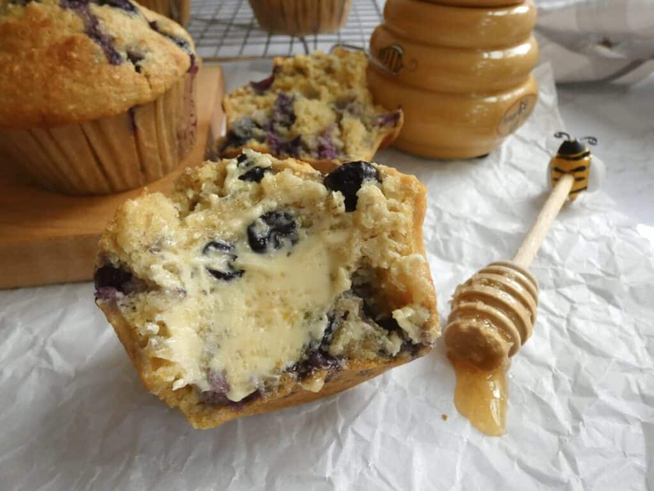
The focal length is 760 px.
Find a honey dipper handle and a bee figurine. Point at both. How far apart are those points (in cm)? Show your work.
Honey dipper handle: at (543, 222), depth: about 21.4 cm
Bee figurine: at (572, 162), depth: about 23.1 cm
Difference in the image plane: about 2.3 cm
Depth difference = 23.1 - 21.4 = 1.7 cm
Straight-line distance = sqrt(difference in the image plane^2 + depth difference^2) = sqrt(2.3^2 + 1.7^2) = 2.9 cm
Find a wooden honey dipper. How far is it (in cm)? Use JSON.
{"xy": [507, 302], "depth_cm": 17.8}
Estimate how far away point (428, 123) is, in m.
0.24
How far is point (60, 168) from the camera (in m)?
0.20
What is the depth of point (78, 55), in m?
0.19
